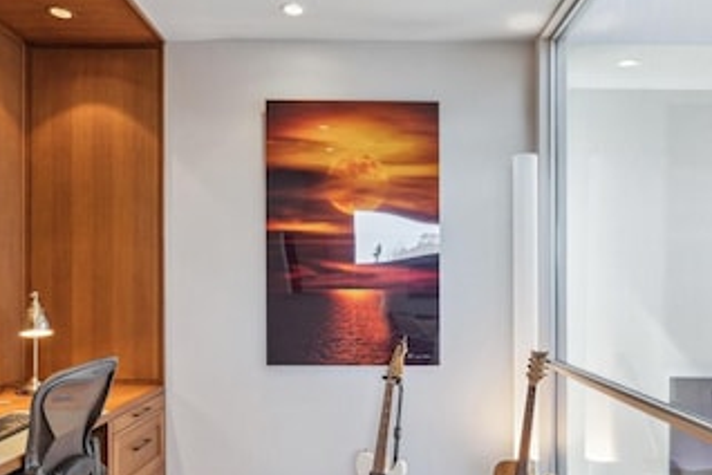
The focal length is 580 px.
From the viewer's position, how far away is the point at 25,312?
9.67 ft

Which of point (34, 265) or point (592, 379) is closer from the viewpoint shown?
point (592, 379)

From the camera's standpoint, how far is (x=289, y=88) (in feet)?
10.5

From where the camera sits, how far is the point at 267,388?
3032mm

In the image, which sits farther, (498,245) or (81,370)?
(498,245)

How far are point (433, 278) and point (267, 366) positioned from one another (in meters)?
1.01

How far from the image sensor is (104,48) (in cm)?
318

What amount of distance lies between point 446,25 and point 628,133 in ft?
3.59

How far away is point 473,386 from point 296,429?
0.98m

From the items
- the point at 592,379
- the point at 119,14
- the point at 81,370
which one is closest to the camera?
the point at 81,370

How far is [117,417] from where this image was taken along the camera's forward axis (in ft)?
7.87

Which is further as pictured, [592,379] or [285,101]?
[285,101]

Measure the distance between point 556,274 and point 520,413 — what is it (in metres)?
0.74

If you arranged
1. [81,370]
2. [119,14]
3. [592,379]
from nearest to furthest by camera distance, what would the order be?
[81,370] < [592,379] < [119,14]

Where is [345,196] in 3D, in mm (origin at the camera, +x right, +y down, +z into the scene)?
(-53, -203, 3111)

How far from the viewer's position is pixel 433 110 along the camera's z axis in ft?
10.4

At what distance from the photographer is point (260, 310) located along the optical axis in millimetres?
3078

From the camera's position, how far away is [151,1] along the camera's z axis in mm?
2789

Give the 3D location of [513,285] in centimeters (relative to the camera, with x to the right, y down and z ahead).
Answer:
(83, 27, 300)

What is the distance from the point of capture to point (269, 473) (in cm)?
297

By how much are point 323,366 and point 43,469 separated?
150 centimetres

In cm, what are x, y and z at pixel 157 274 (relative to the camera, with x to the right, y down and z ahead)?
(-106, 21, 306)

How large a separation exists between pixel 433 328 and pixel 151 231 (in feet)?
5.21
